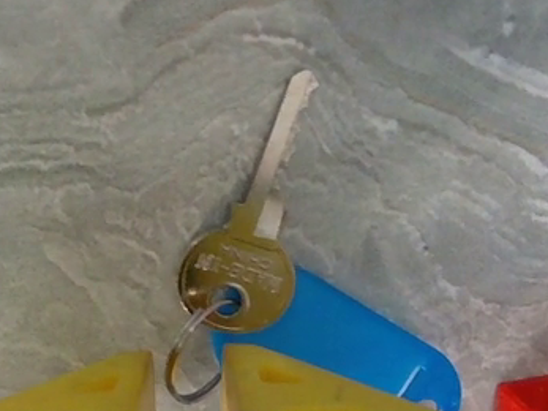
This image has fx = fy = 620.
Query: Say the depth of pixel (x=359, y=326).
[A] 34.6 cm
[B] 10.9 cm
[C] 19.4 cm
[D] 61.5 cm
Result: B
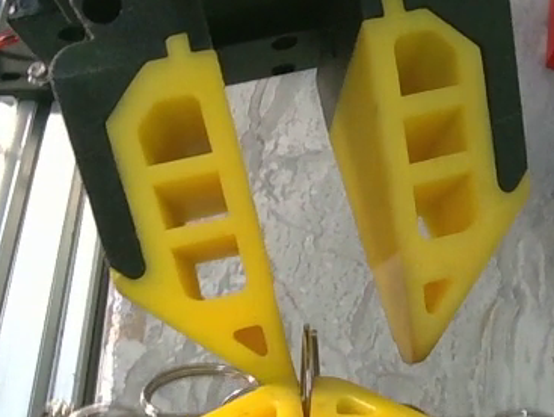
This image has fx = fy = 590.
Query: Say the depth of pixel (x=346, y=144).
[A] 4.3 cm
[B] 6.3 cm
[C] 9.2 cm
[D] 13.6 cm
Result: D
